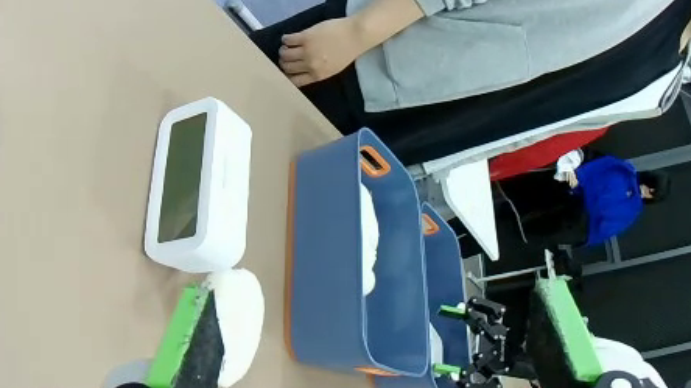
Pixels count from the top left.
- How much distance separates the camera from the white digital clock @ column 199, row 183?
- ~415 millimetres
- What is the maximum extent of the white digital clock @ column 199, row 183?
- ~139 millimetres
